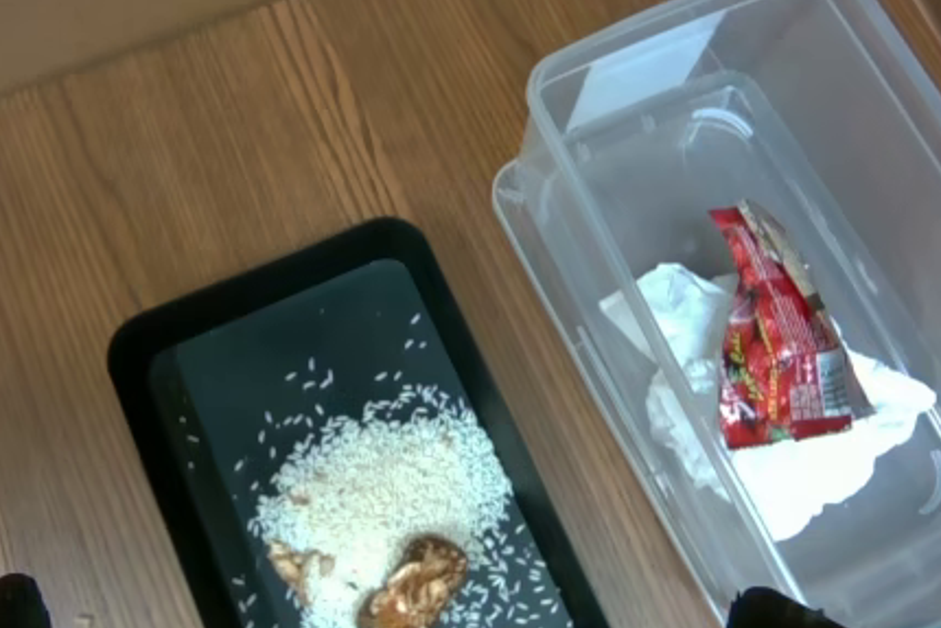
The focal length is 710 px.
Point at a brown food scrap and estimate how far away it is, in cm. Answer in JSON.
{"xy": [403, 607], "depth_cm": 38.1}
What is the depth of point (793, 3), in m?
0.386
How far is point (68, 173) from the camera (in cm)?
43.9
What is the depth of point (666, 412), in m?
0.395
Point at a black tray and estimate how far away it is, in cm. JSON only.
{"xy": [331, 307], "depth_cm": 42.3}
